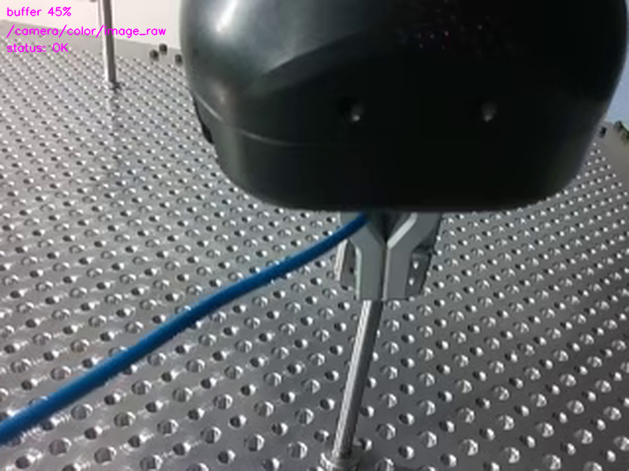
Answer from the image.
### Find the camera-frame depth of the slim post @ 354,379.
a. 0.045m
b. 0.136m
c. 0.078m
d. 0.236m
d.

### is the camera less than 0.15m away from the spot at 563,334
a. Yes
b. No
b.

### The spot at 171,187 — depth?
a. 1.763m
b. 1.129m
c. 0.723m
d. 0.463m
d.

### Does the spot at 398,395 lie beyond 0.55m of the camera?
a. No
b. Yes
a.

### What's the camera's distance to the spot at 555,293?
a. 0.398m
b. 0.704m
a.

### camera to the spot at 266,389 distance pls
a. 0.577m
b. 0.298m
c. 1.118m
b.

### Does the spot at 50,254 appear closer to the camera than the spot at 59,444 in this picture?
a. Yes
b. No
b.

